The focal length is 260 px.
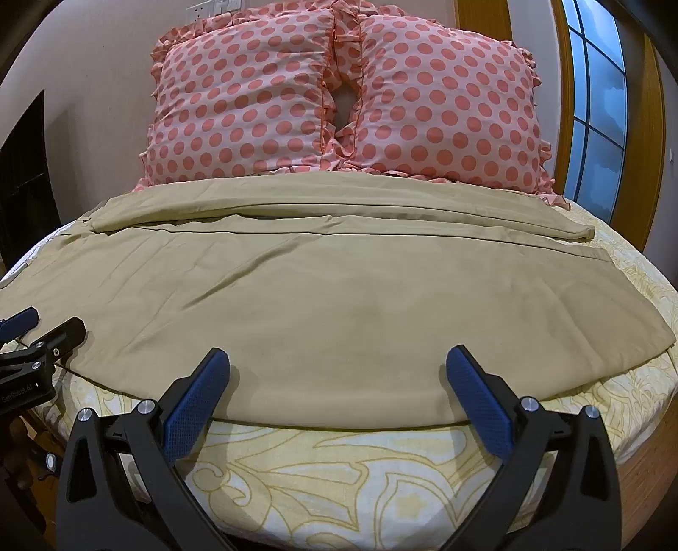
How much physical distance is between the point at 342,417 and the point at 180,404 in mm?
62

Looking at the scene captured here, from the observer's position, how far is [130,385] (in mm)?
92

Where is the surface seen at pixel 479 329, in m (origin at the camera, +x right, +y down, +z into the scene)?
(0.077, 0.029, 0.127)

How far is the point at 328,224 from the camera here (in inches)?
9.37

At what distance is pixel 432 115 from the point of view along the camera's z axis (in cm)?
35.9

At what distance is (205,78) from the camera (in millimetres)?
372

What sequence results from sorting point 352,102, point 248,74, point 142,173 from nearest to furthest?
1. point 248,74
2. point 352,102
3. point 142,173

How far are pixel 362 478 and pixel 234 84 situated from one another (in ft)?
1.92

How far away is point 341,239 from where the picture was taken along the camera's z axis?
0.22m

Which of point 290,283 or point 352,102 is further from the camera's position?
point 352,102

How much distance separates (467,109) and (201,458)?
523 millimetres

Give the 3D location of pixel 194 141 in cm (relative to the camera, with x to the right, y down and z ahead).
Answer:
(-28.6, -26.7, 41.1)

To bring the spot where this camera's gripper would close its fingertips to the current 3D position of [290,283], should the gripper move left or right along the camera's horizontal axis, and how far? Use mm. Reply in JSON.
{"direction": "left", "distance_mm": 33}

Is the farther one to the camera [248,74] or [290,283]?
[248,74]

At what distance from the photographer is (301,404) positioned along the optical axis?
3.86 inches

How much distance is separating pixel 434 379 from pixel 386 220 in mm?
170

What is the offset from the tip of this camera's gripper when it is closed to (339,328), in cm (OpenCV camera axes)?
(-0.1, -0.9, 0.6)

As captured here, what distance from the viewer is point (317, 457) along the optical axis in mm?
80

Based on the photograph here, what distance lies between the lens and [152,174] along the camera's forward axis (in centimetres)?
45.0

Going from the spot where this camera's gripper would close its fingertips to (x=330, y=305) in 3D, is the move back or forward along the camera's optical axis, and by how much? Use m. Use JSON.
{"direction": "forward", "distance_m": 0.022}

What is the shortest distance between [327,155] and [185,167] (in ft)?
0.95

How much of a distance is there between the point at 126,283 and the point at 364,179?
295mm

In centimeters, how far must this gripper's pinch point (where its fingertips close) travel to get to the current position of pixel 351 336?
0.8

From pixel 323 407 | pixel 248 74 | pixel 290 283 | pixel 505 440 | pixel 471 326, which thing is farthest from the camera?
pixel 248 74

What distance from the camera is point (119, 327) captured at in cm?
12.9

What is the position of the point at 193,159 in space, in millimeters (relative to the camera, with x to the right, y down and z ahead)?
(-287, -232, 424)

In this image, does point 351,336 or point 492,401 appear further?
point 351,336
